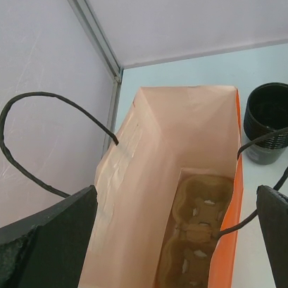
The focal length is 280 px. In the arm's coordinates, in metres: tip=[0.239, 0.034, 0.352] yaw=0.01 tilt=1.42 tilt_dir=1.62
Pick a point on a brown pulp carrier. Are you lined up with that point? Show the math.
Brown pulp carrier: at (194, 242)
Spot straight below the gripper: (224, 277)
Offset right in the image ≈ -0.043 m
Offset up in the image ≈ 0.051 m
Image right, in the arm's axes = (cos(yaw), sin(yaw)) = (cos(0.01), sin(0.01)) = (1.000, 0.010)
Image up, in the arm's axes = (-sin(yaw), cos(yaw)) = (-0.010, 1.000)
Move = offset right × image right + offset up × image up = -0.043 × (1.000, 0.010) + 0.051 × (-0.010, 1.000) = (-0.044, 0.051) m
New position = tip + move = (0.239, 0.034) + (-0.044, 0.051) = (0.195, 0.085) m
Length of the move = √((-0.044)² + 0.051²) = 0.067 m
Lined up (within 0.02 m)? 0.067 ≥ 0.02, so no
